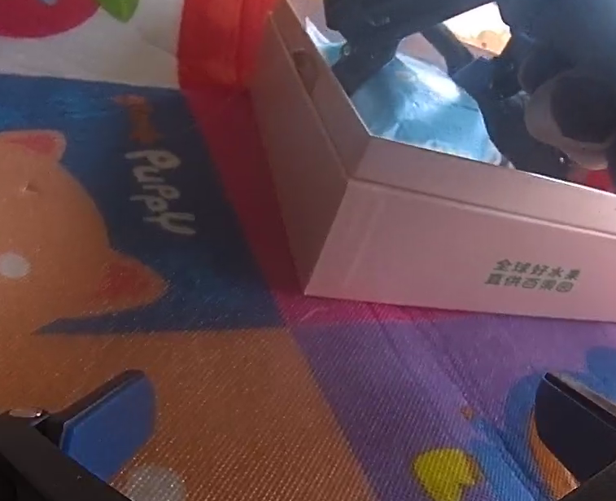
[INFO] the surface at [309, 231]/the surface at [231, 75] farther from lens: the surface at [231, 75]
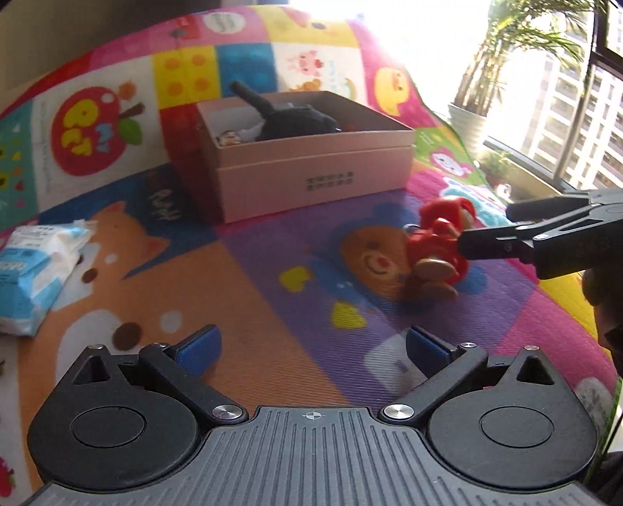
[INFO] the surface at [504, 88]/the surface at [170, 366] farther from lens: the surface at [504, 88]
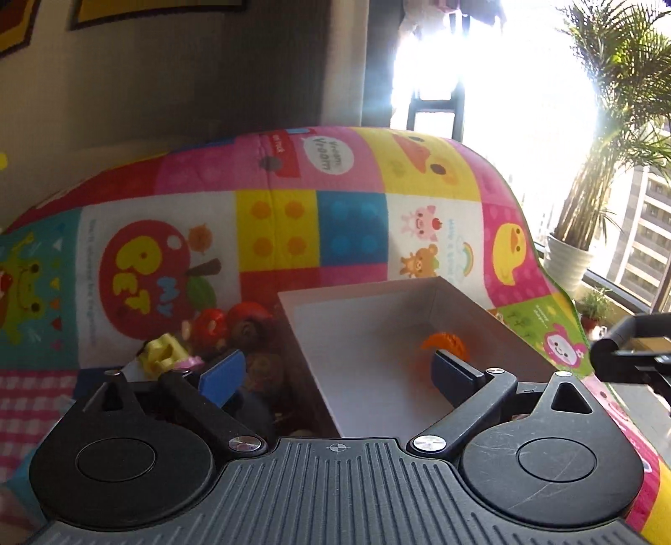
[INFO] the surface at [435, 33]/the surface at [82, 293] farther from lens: the surface at [435, 33]
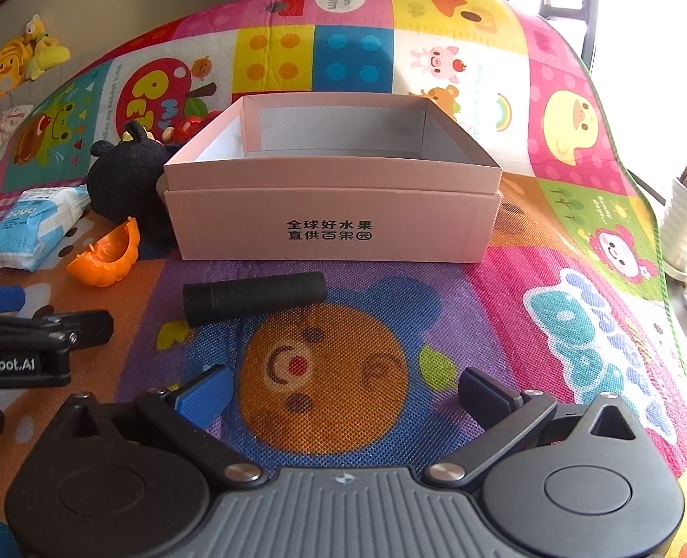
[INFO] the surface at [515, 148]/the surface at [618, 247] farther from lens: the surface at [515, 148]
